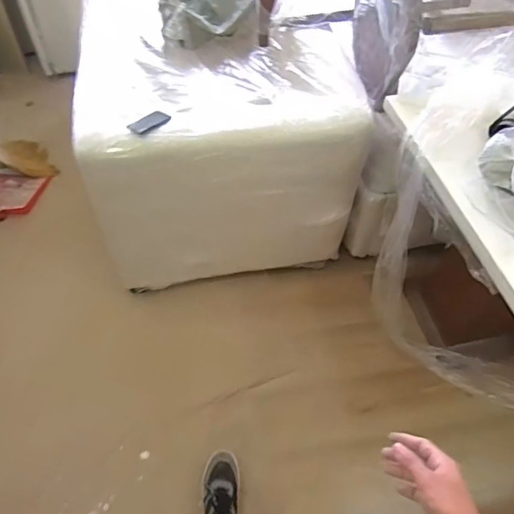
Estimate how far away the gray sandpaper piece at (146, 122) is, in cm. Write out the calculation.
Edge pixels: (131, 132), (167, 114)
True span ≈ 11.5 cm
Apparent span = √((167 − 131)² + (132 − 114)²) = 40 px
Focal length ≈ 440 px
Depth = focal length × true span ÷ apparent span = 440 × 11.5 ÷ 40 = 126.5 cm
